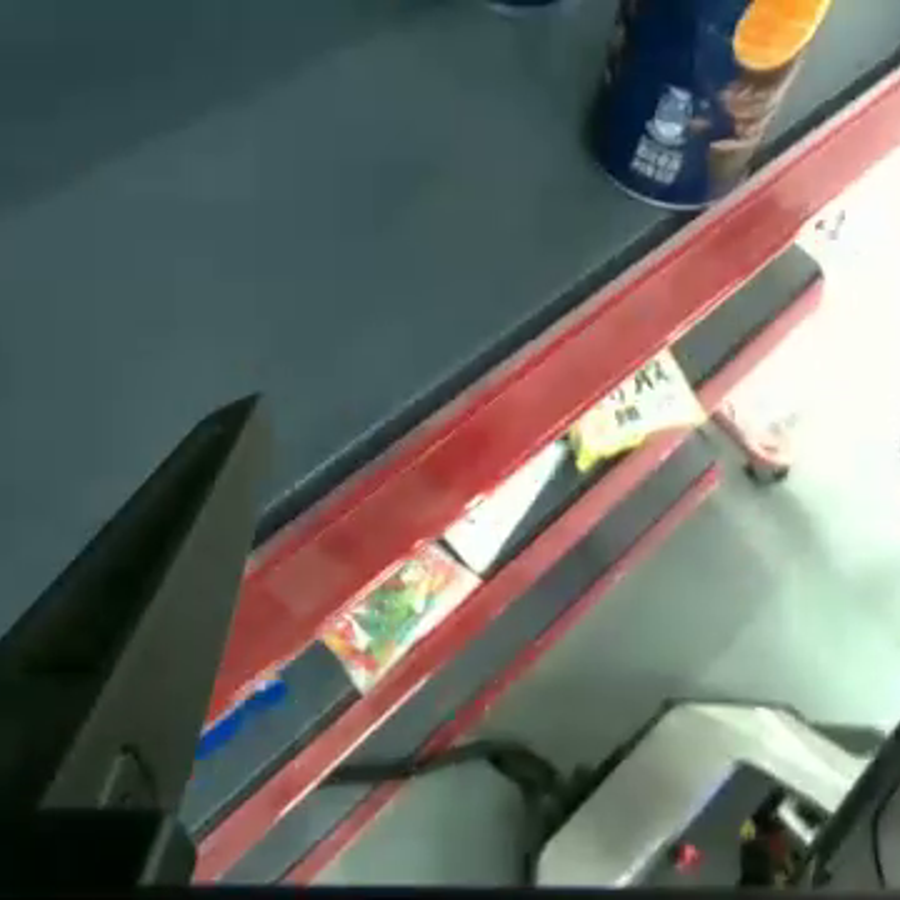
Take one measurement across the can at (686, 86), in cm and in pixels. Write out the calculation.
True span ≈ 6.1 cm
Edges: (606, 62), (774, 112)
Apparent span = √((774 − 606)² + (112 − 62)²) = 175 px
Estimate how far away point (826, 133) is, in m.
0.351
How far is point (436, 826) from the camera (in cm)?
105.8
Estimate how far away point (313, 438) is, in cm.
25.1
